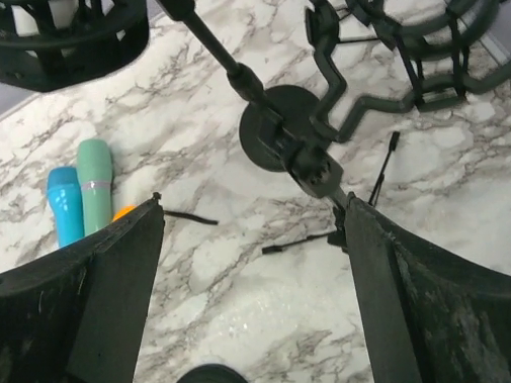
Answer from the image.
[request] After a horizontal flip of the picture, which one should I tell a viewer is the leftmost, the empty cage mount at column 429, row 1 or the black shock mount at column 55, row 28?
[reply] The empty cage mount.
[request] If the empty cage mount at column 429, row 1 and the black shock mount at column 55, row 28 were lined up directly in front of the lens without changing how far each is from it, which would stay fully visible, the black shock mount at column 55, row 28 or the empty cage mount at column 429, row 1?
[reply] The black shock mount.
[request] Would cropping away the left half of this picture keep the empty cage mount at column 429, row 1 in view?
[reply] Yes.
